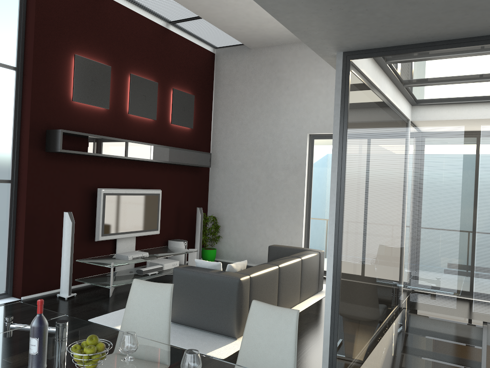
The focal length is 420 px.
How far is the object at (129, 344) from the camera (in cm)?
216.7
